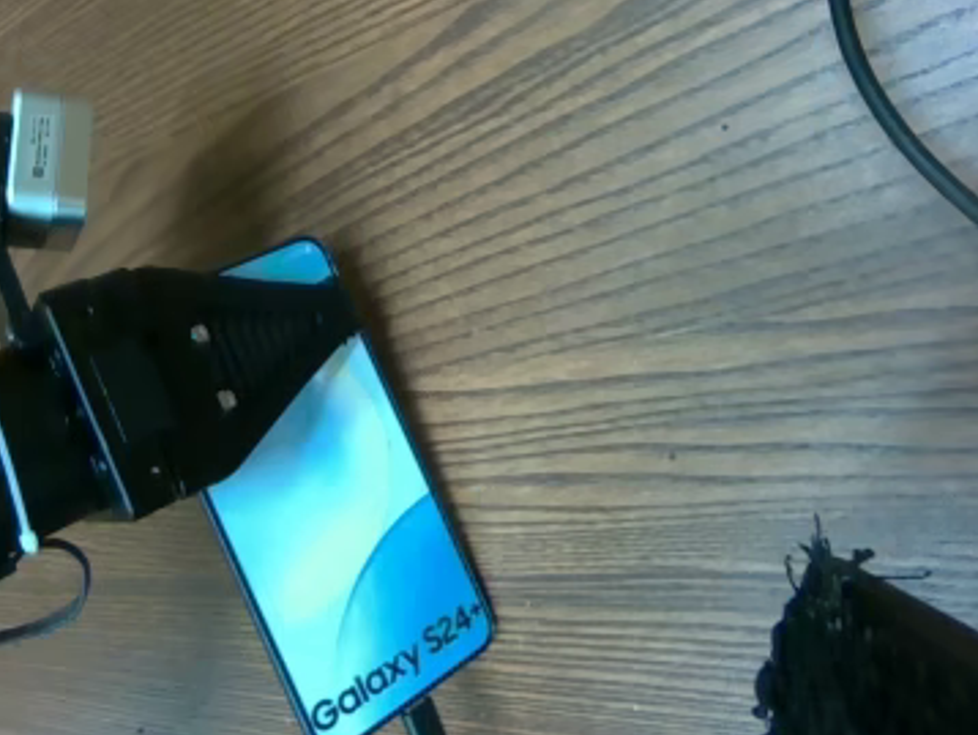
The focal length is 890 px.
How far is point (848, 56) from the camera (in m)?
0.233
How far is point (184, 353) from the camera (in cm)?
26.4
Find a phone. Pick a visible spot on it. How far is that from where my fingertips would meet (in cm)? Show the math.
Where the fingertips would meet: pixel (361, 600), depth ~ 9.5 cm
Phone: pixel (337, 536), depth ~ 30.4 cm
Forward = object depth - fingertip depth = 30.4 - 9.5 = 20.9 cm
Right of the fingertips ~ -0.9 cm
Down from the fingertips ~ 5.5 cm
Straight-line distance = sqrt(forward**2 + right**2 + down**2) = sqrt(20.9**2 + (-0.9)**2 + 5.5**2) = 21.6 cm
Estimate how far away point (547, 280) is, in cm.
29.2
